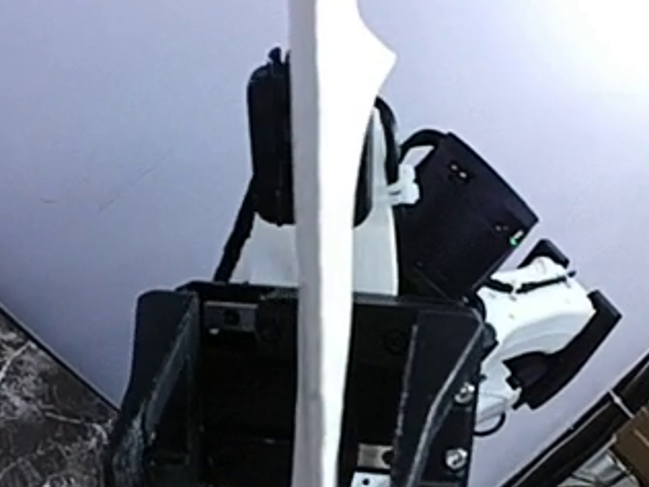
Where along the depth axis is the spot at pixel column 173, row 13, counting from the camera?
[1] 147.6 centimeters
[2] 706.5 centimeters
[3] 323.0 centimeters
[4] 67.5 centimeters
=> [4]
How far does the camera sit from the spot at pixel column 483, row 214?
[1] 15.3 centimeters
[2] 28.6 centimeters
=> [2]
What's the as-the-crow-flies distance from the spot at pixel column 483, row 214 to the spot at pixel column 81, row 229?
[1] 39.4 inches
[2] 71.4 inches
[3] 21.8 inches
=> [3]
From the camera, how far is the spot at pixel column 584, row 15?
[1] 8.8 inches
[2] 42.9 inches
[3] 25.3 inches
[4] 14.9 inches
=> [3]
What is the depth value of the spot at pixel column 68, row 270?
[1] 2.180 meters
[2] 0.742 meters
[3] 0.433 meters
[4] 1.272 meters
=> [2]
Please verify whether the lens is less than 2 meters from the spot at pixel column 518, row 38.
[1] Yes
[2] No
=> [1]
